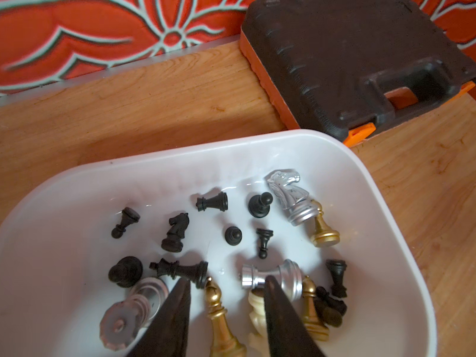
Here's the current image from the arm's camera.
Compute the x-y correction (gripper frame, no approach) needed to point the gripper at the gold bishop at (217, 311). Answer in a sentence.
The alignment correction needed for the gold bishop at (217, 311) in the gripper's own frame is 0.3 in left and 2.6 in down.
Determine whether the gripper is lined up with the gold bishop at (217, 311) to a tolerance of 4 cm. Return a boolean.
False
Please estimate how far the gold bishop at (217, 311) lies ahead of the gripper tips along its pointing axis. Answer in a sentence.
Counting only the direction the gripper points, the gold bishop at (217, 311) is ahead of the jaw tips by 1.1 in.
